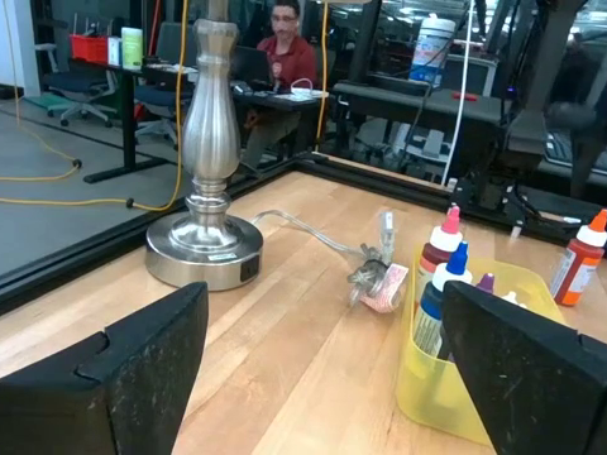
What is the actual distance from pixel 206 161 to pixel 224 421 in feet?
0.74

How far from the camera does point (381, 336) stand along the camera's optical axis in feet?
1.26

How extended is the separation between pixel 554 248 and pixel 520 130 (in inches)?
7.82

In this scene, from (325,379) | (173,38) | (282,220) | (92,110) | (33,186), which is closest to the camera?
(325,379)

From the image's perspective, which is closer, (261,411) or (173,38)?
(261,411)

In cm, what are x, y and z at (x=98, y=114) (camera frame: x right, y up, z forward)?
(-171.7, 94.5, 335.6)

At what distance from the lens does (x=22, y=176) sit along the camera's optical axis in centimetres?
223.5

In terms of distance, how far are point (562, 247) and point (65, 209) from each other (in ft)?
6.98

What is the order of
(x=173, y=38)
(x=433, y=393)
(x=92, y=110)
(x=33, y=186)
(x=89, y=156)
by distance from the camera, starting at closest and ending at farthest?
(x=433, y=393) → (x=173, y=38) → (x=33, y=186) → (x=89, y=156) → (x=92, y=110)

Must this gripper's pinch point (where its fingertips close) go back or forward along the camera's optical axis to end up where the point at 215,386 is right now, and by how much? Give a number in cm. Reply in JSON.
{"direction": "forward", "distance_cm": 18.6}

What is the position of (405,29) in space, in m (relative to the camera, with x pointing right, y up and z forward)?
(0.466, 0.909, 1.896)

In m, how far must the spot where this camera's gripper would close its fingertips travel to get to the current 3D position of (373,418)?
0.22

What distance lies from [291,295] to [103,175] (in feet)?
7.78

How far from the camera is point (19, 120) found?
3203 mm

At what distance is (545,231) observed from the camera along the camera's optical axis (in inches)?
27.26

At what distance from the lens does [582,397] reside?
0.06 metres

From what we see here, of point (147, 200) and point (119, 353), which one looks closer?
point (119, 353)

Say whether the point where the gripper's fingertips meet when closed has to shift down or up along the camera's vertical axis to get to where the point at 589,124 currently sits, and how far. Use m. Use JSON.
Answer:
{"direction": "up", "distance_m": 0.130}

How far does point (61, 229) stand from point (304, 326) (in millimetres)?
1851

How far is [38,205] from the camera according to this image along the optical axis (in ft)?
6.61

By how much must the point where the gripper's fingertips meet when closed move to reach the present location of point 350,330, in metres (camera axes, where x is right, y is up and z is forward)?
(0.037, -0.076, 0.273)

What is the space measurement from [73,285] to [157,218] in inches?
5.38

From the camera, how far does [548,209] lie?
751 mm

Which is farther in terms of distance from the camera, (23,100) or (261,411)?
(23,100)

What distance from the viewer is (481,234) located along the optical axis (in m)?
0.67

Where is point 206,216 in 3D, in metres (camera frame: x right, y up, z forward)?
(-0.100, 0.011, 0.421)

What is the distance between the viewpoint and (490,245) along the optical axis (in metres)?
0.63
